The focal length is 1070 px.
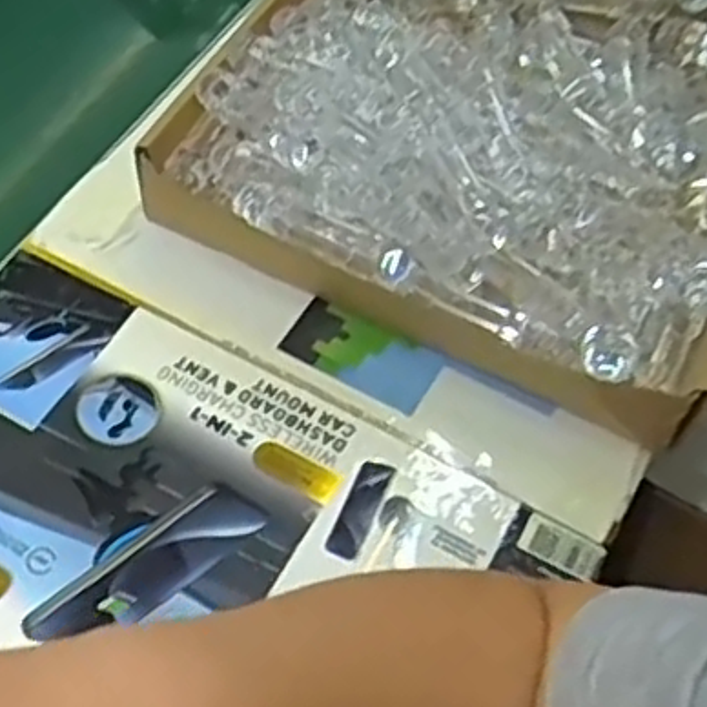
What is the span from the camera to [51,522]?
0.482 m

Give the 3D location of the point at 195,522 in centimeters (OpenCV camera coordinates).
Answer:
(-7.3, 7.8, 48.7)

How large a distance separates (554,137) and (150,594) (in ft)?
1.046

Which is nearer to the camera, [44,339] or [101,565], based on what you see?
[101,565]

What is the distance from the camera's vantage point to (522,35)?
2.154 feet

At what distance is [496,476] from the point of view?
50.9 centimetres

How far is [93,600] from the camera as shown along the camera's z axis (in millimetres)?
460

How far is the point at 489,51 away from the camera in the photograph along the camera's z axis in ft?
2.130

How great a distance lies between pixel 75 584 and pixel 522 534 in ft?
0.669

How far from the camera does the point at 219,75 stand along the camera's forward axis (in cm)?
56.3

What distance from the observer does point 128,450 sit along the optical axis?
50.5 cm

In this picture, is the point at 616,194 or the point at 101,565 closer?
the point at 101,565

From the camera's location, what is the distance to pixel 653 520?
0.635m

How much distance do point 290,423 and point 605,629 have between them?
21.4cm

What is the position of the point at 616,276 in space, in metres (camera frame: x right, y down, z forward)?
(0.127, -0.038, 0.541)

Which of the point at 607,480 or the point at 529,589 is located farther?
the point at 607,480

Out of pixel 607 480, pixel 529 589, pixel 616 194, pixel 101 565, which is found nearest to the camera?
pixel 529 589

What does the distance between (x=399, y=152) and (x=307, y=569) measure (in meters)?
0.205

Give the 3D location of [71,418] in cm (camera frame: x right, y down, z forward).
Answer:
(-13.8, 3.2, 51.2)

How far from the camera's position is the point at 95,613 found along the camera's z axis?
0.459 m

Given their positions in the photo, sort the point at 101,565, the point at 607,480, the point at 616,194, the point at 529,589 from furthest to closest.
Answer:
1. the point at 616,194
2. the point at 607,480
3. the point at 101,565
4. the point at 529,589

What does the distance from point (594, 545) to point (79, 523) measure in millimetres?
234

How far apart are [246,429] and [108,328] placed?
0.313 ft
